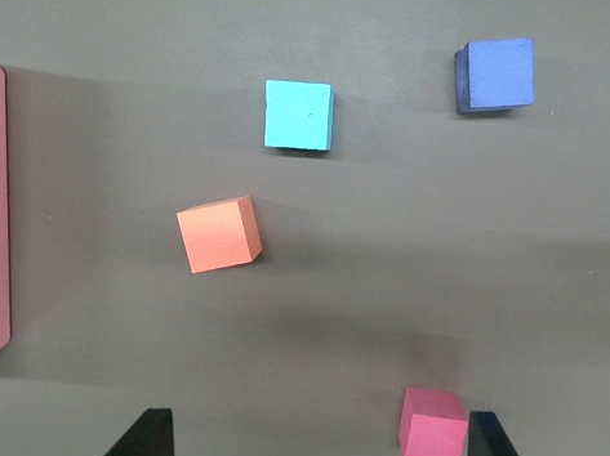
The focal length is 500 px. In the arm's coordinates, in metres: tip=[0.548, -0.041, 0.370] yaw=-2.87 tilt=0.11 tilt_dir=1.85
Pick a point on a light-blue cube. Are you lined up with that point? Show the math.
Light-blue cube: pixel (297, 115)
Spot straight below the gripper: (345, 221)
Error right in the picture: about -0.040 m
Error up in the picture: about 0.109 m
Picture right, in the arm's axes = (cos(yaw), sin(yaw)) = (cos(-2.87), sin(-2.87)) = (-0.963, -0.268)
Picture up, in the arm's axes = (-sin(yaw), cos(yaw)) = (0.268, -0.963)
Move = error right * picture right + error up * picture up = -0.040 * (-0.963, -0.268) + 0.109 * (0.268, -0.963) = (0.068, -0.094) m
Target = tip + move = (0.548, -0.041) + (0.068, -0.094) = (0.616, -0.135) m
Length of the move = sqrt(0.068^2 + (-0.094)^2) = 0.116 m
Lined up (within 0.02 m)? 0.116 >= 0.02, so no
